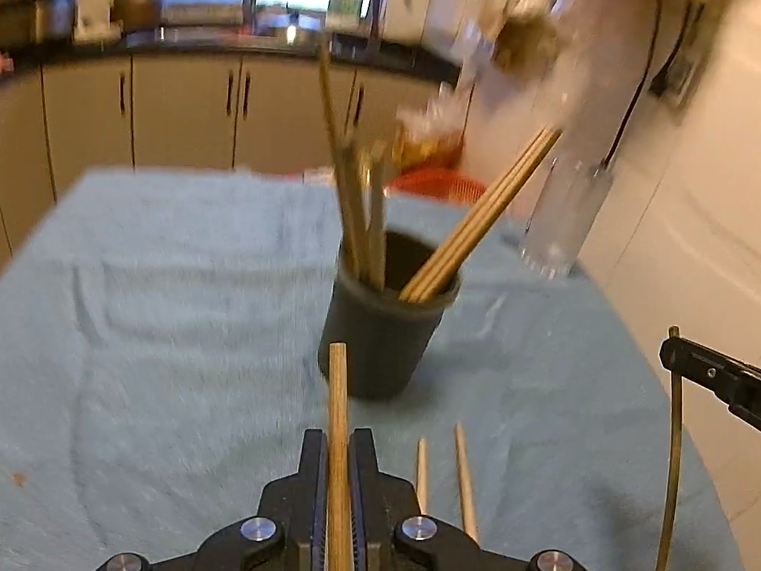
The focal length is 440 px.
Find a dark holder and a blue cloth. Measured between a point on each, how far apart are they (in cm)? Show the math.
Dark holder: pixel (382, 332), depth ≈ 26.7 cm
Blue cloth: pixel (127, 389), depth ≈ 28.1 cm
Gap across the image ≈ 18.1 cm
Depth gap = 28.1 - 26.7 = 1.4 cm
Straight-line distance = √(gap across the image² + depth gap²) = √(18.1² + 1.4²) = 18.2 cm
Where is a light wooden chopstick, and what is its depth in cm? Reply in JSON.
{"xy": [339, 537], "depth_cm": 11.4}
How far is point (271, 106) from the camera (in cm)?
128.2
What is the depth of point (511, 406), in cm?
33.7
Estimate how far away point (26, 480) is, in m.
0.210
